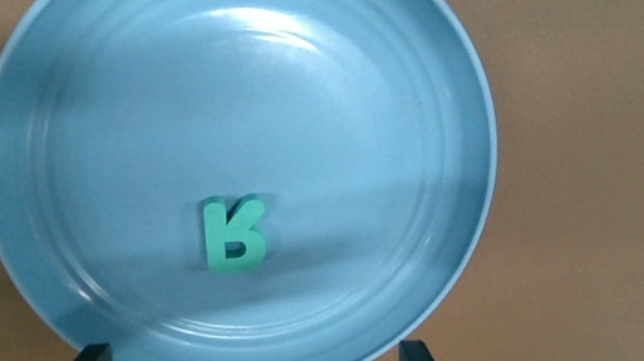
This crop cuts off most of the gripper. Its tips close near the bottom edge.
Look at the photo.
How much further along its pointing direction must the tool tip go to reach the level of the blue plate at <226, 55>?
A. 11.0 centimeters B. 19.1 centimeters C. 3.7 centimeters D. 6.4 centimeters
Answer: C.
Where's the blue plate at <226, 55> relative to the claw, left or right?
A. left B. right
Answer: A.
